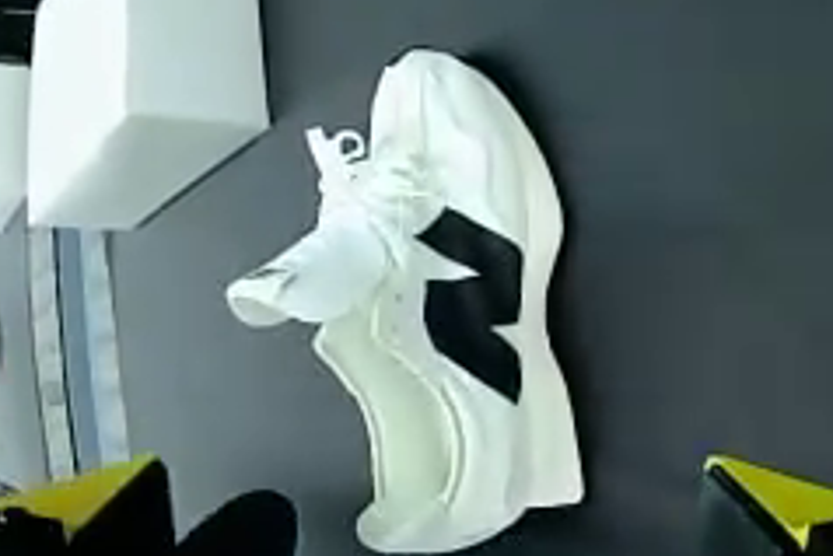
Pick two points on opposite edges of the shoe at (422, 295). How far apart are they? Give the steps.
Real size ≈ 23.4 cm
Edges: (336, 139), (539, 506)
Size in the image = sqrt((539 - 336)^2 + (506 - 139)^2) = 419 px
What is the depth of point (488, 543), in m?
0.439
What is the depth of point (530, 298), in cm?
39.9
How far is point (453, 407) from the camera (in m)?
0.352
